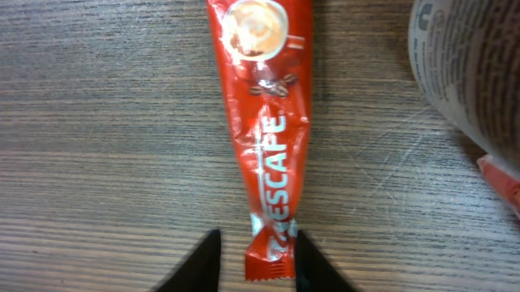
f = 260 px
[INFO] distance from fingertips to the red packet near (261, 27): 2.8 inches
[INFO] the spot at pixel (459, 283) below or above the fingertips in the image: below
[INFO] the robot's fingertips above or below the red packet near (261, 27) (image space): below
